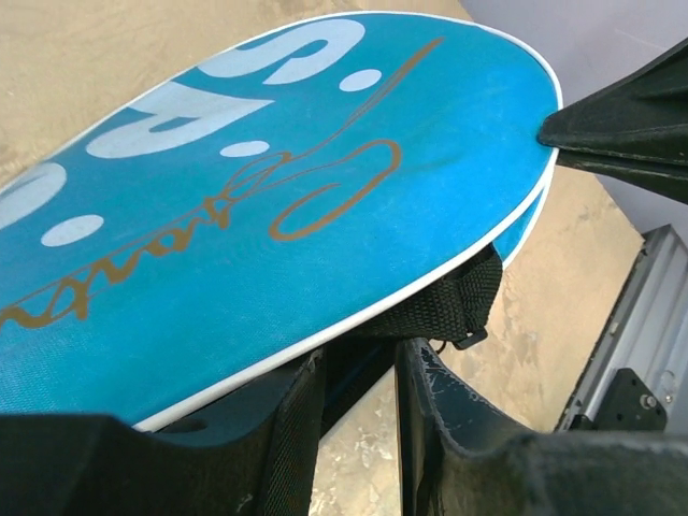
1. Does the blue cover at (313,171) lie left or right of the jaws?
left
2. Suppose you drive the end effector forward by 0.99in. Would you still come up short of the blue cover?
Yes.
